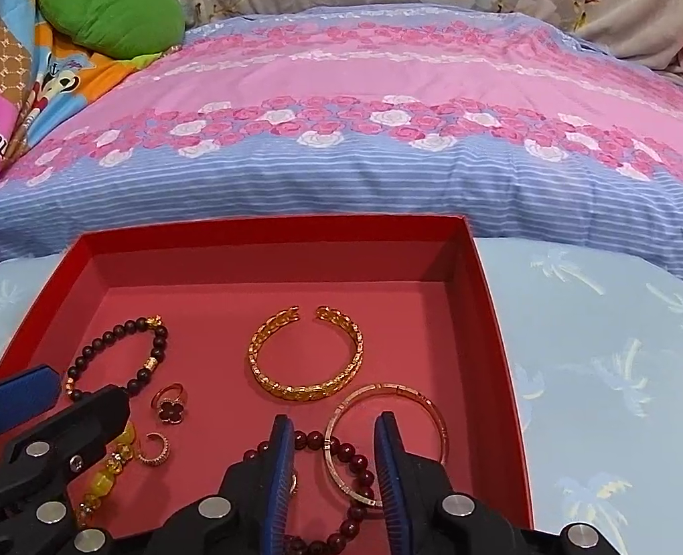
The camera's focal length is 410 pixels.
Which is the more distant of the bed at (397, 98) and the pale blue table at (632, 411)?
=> The bed
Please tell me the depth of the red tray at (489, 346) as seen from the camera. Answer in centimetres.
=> Approximately 16.4 cm
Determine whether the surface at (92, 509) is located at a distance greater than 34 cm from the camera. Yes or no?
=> No
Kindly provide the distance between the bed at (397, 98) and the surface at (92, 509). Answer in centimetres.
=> Approximately 43.1 cm
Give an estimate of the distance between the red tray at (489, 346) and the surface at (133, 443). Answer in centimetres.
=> Approximately 17.4 cm
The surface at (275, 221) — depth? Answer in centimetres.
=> Approximately 22.5 cm
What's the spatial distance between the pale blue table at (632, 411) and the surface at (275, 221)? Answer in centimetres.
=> Approximately 22.0 cm
